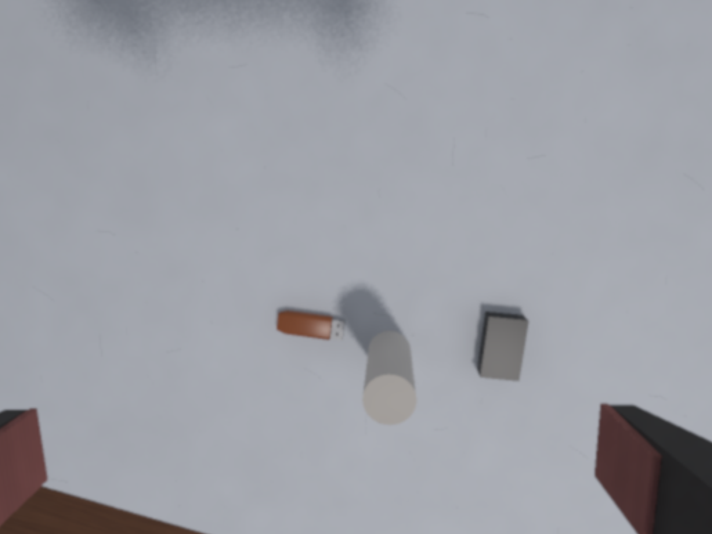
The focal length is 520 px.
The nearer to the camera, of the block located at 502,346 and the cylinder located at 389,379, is the cylinder.
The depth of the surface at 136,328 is 380 mm.
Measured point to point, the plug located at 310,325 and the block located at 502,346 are 133 mm apart.
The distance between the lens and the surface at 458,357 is 368 mm.
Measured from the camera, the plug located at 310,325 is 363 mm away.
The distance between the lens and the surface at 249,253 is 364 mm.
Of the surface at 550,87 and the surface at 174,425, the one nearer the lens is the surface at 550,87.
